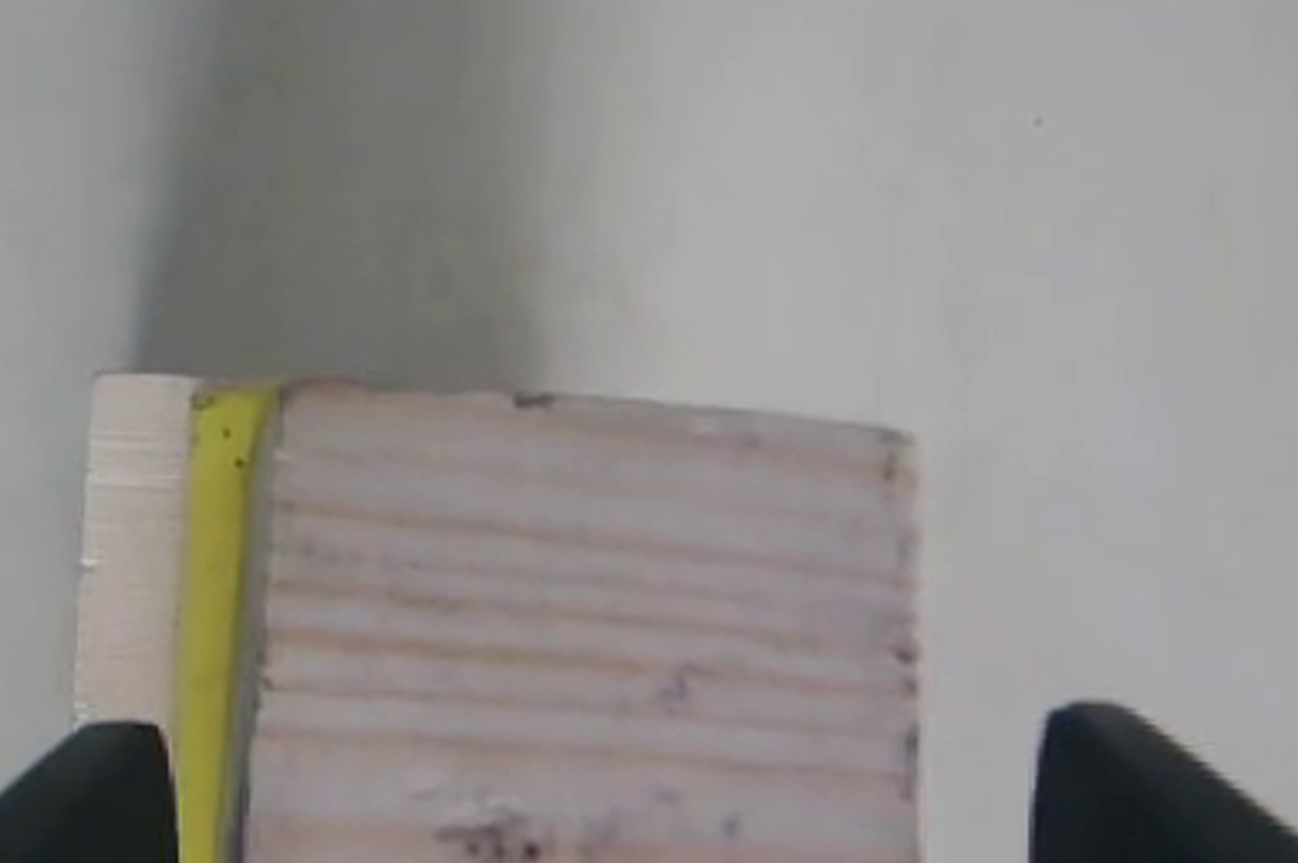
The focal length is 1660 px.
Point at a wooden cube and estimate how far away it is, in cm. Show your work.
Pixel: (578, 716)
Edge pixels: (244, 739), (915, 739)
Apparent size = 915 - 244 = 671 px
Actual size ≈ 5.0 cm
Distance from the camera = focal length · actual size / apparent size = 1660 · 5.0 / 671 = 12.4 cm
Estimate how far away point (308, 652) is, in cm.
11.8
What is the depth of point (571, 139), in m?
0.339
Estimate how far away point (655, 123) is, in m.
0.343
